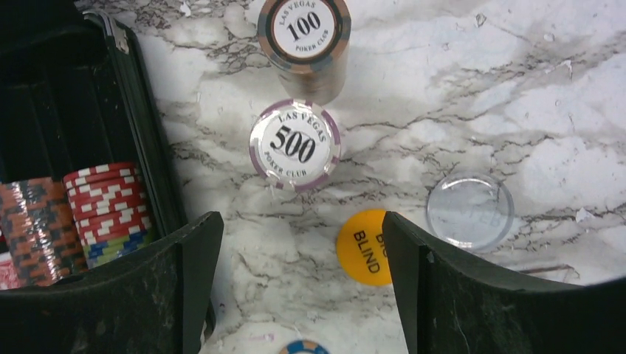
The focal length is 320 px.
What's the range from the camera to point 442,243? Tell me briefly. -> 10.2 cm, roughly.
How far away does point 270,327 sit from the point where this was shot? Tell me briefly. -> 21.3 cm or so.
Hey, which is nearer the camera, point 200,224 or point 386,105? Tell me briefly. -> Point 200,224.
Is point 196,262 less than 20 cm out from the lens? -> yes
